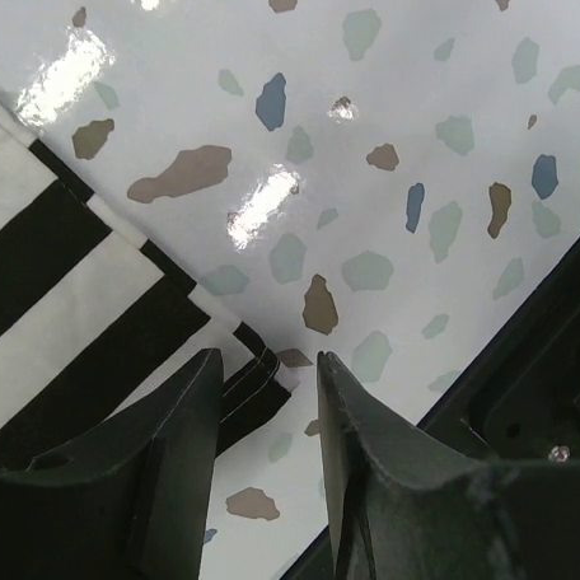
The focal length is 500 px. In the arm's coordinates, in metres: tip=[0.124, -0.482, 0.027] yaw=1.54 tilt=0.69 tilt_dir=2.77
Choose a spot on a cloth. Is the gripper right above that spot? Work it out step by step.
Cloth: at (34, 313)
Spot straight below the gripper: (258, 346)
Gap right in the image ~ -0.064 m
Gap up in the image ~ 0.015 m
Image right, in the arm's axes = (cos(yaw), sin(yaw)) = (cos(1.54), sin(1.54)) = (0.031, 1.000)
Image up, in the arm's axes = (-sin(yaw), cos(yaw)) = (-1.000, 0.031)
Move = gap right * image right + gap up * image up = -0.064 * (0.031, 1.000) + 0.015 * (-1.000, 0.031) = (-0.017, -0.064) m
Target = tip + move = (0.124, -0.482) + (-0.017, -0.064) = (0.107, -0.546) m
Length of the move = sqrt((-0.017)**2 + (-0.064)**2) = 0.066 m
Lined up (within 0.02 m)? 0.066 >= 0.02, so no
